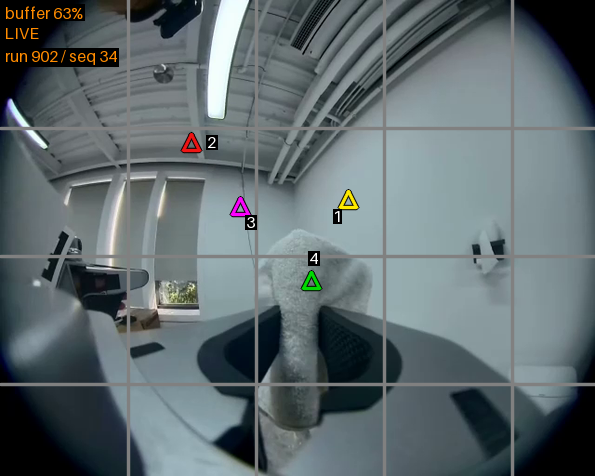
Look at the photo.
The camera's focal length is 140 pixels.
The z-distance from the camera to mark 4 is 0.10m.
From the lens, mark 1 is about 1.31m away.
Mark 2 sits 1.48m from the camera.
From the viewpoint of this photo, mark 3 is 2.05m away.
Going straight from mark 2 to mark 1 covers 2.28m.
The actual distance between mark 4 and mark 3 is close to 2.23m.
